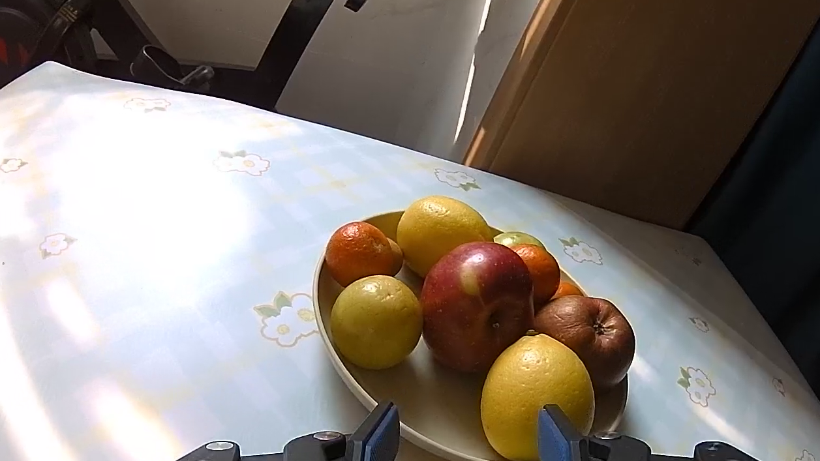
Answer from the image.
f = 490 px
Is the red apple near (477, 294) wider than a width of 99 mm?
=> no
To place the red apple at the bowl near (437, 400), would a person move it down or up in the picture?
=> down
